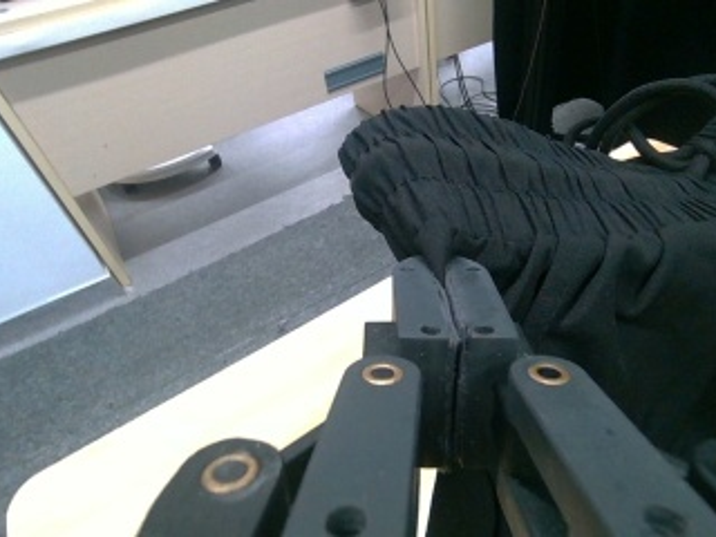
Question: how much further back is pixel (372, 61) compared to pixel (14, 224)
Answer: 0.26m

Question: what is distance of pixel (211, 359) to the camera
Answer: 1.23m

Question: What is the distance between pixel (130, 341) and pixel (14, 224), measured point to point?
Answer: 0.40m

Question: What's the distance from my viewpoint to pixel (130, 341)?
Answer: 1.32m

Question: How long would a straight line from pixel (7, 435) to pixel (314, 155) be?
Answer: 1.25m

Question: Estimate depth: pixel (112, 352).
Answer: 1.30m

